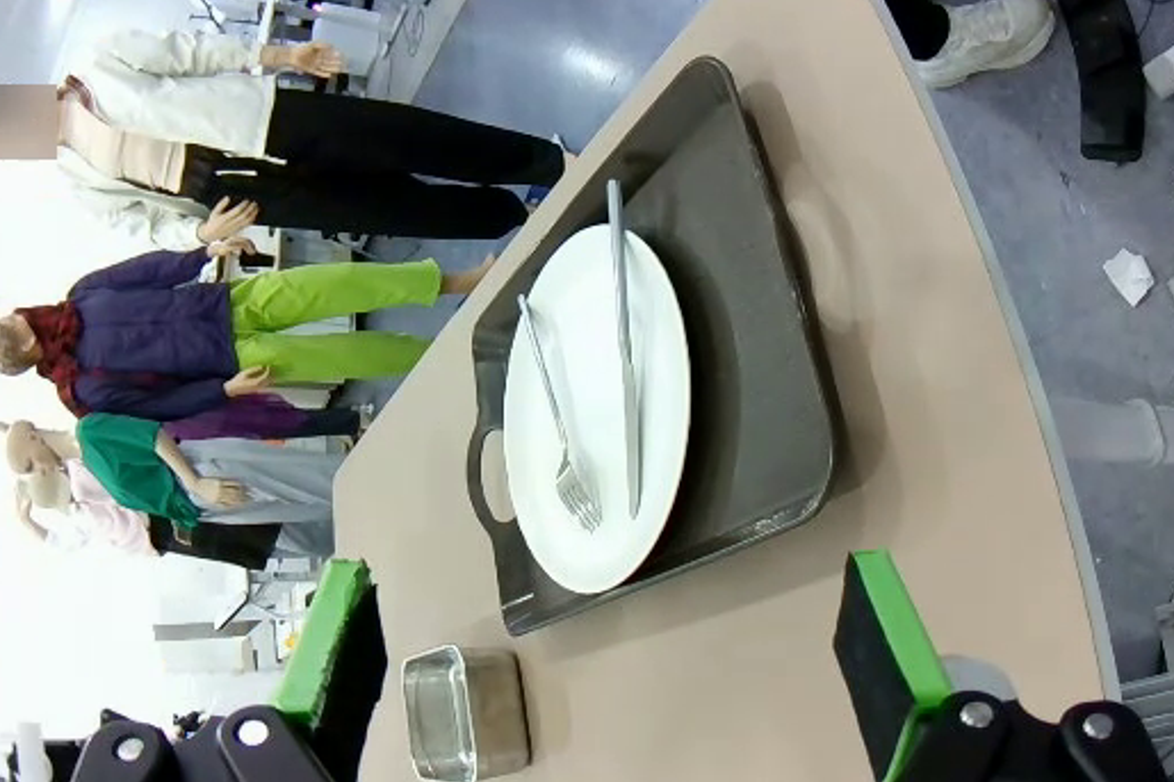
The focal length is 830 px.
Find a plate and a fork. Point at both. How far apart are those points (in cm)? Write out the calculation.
Plate: pixel (573, 313), depth ≈ 62.1 cm
Fork: pixel (580, 502), depth ≈ 59.0 cm
Gap across the image ≈ 13.8 cm
Depth gap = 62.1 − 59.0 = 3.1 cm
Total distance = √(gap across the image² + depth gap²) = √(13.8² + 3.1²) = 14.1 cm
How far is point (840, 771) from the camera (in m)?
0.377
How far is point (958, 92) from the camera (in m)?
1.400
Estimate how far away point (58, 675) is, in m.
3.540
